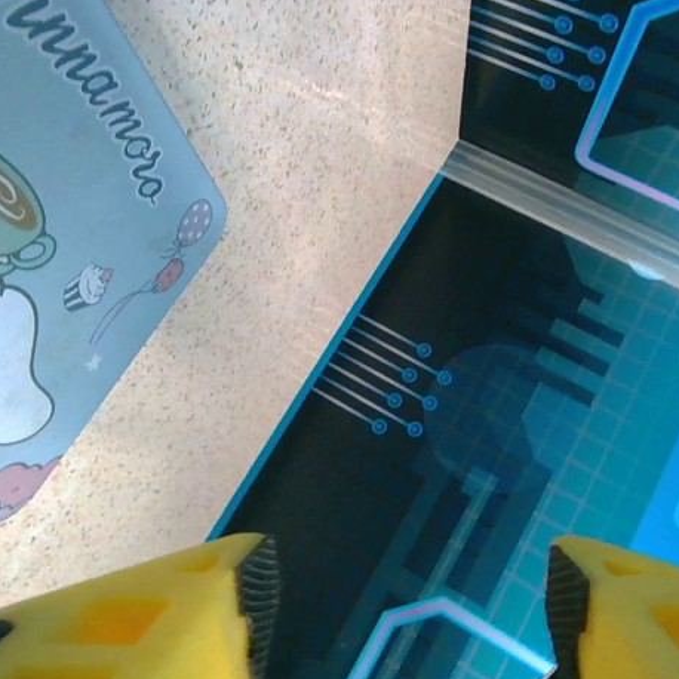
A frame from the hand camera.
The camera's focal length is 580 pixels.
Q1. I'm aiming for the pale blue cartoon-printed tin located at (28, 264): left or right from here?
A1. Left

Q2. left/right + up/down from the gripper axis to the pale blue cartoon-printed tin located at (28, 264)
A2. Left by 9.3 centimetres, up by 2.8 centimetres

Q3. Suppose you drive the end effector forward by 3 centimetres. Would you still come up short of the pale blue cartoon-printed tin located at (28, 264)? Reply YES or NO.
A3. YES

